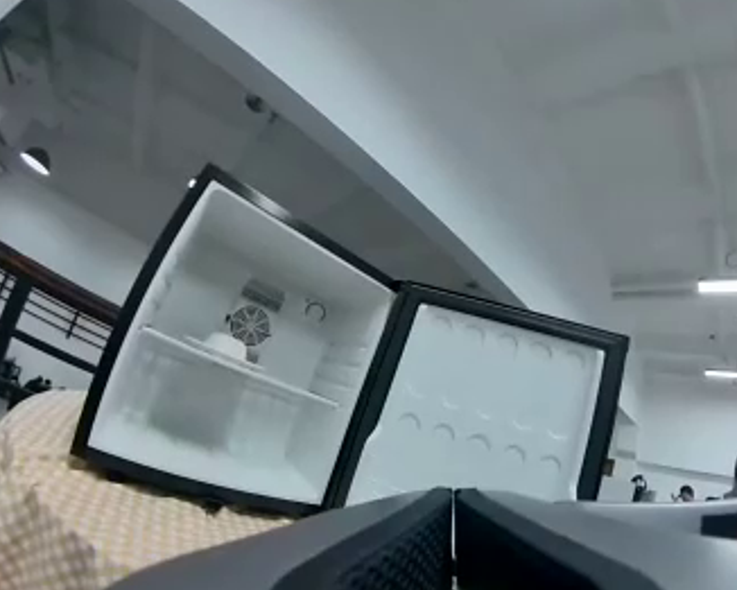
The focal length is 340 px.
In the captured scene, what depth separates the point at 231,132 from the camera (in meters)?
3.04

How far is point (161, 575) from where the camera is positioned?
5.6cm

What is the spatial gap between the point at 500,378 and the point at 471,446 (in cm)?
12.3

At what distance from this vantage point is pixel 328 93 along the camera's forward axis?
163.4 centimetres

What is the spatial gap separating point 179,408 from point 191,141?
10.897ft

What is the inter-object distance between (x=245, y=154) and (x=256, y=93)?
1.85 m

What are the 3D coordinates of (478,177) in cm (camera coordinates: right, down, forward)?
(75.4, -85.5, 230.2)

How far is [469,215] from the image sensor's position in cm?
220.3

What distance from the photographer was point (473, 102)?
230.0 cm

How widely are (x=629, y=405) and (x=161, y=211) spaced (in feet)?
22.79

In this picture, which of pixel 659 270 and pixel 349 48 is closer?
pixel 349 48

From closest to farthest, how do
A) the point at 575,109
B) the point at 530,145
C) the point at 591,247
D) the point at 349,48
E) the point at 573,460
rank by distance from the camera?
the point at 573,460
the point at 349,48
the point at 575,109
the point at 530,145
the point at 591,247

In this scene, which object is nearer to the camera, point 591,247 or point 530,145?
point 530,145

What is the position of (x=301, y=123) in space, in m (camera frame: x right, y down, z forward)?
(-0.357, -0.868, 1.689)

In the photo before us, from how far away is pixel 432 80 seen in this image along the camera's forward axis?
2077 mm

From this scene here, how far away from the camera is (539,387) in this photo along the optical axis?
496 millimetres

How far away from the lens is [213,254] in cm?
70.7

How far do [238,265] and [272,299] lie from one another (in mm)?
101

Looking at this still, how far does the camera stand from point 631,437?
4477 mm

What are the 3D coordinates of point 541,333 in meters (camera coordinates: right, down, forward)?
(0.292, 0.063, 0.527)

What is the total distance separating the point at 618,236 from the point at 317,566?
14.031 ft

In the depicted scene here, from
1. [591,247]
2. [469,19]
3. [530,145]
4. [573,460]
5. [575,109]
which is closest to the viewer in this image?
[573,460]
